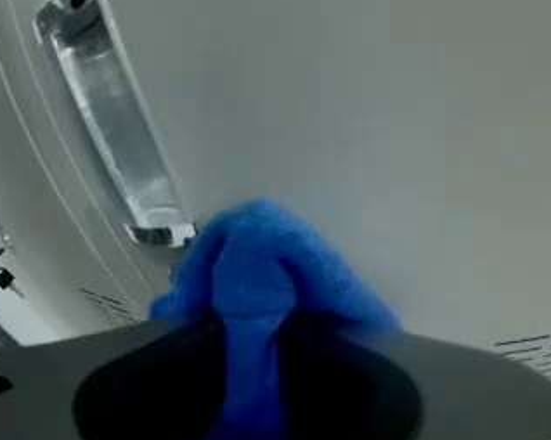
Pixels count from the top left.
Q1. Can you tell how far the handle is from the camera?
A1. 3.4 in

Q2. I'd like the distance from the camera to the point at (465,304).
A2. 3.8 in

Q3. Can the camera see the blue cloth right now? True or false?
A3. True

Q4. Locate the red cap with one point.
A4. Not in the image

